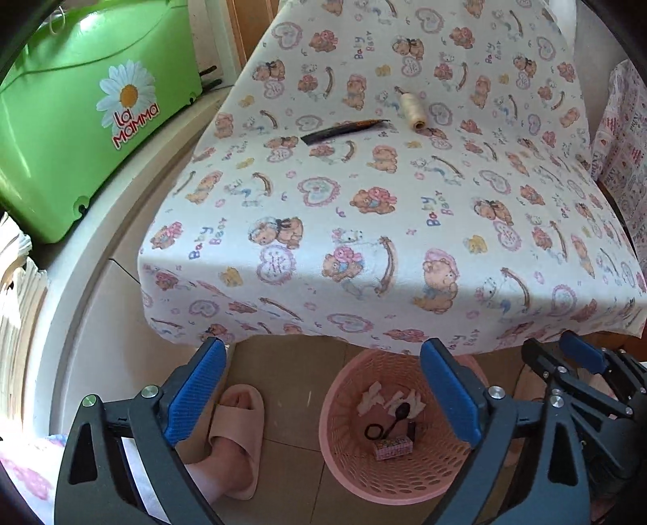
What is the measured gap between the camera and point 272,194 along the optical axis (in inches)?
7.39

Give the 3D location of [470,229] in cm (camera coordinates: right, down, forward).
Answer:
(10.5, -2.8, 15.2)

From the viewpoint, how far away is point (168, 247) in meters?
0.167

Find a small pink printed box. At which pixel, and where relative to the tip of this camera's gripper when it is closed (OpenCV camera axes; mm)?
(392, 447), offset (131, 296, 230)

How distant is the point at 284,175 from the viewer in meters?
0.201

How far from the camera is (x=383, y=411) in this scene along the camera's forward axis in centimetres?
44.3

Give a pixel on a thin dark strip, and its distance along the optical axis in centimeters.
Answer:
(343, 130), 23.1 centimeters

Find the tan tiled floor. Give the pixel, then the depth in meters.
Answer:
(291,364), 0.521 meters

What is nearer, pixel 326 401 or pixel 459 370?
pixel 459 370

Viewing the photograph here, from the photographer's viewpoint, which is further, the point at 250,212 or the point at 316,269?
the point at 250,212

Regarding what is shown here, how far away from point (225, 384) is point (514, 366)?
2.285ft

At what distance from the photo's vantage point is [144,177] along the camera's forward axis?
0.229m

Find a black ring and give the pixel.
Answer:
[374, 431]

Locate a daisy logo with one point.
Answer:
[129,95]

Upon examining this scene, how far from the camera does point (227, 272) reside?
156 mm

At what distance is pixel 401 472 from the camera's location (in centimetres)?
28.7

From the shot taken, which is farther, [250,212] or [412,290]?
[250,212]

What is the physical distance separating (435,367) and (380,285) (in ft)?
0.199

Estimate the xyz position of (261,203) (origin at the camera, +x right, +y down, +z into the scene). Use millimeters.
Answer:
(-46, -51, 183)

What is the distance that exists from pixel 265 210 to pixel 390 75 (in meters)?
0.228

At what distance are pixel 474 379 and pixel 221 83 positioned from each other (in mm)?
572

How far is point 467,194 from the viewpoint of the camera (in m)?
0.172
